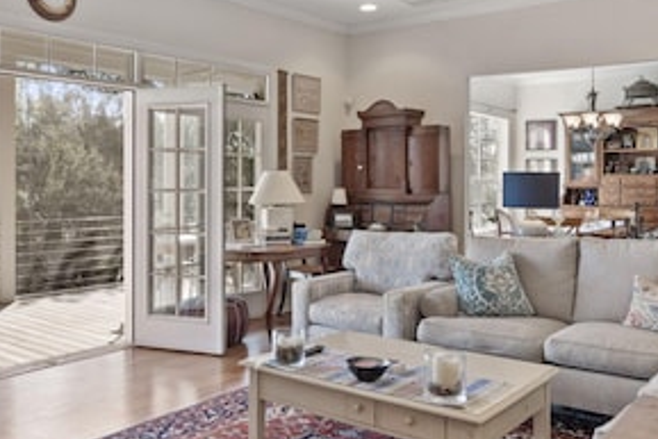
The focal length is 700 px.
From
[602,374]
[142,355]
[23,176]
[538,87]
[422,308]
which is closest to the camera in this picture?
[602,374]

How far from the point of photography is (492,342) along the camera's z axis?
154 inches

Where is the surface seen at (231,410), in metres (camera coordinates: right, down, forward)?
(-0.54, 1.04, 3.81)

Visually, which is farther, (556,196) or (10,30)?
(556,196)

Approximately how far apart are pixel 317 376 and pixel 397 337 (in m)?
1.22

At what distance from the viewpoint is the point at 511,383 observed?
2.96 m

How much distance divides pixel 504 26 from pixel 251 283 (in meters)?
3.30

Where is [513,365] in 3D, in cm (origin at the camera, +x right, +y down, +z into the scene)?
(82, 65, 324)

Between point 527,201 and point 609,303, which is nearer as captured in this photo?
point 609,303

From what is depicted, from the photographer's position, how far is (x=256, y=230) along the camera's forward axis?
613cm

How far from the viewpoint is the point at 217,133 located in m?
5.19

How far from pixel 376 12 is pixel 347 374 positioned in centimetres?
468

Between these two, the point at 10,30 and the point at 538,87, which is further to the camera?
the point at 538,87

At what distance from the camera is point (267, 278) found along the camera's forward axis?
20.6 feet

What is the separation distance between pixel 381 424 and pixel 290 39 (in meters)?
4.68

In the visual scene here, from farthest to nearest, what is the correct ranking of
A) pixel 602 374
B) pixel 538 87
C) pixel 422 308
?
pixel 538 87, pixel 422 308, pixel 602 374

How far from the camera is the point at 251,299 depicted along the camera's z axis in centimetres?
648

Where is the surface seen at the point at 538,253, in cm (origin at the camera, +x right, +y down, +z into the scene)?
(128, 21, 443)

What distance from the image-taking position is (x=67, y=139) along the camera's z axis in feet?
26.4

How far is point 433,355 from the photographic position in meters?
2.85

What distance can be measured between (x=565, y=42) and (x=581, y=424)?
3.60 meters

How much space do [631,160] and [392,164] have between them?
13.4 feet

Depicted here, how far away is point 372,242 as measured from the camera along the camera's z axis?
203 inches
